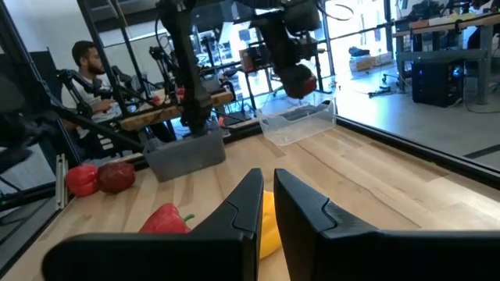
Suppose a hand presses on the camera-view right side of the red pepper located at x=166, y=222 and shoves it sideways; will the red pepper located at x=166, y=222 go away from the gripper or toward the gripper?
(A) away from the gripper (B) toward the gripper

(A) away from the gripper

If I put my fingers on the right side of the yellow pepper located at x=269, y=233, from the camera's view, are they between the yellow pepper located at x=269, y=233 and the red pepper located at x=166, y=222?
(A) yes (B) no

(B) no

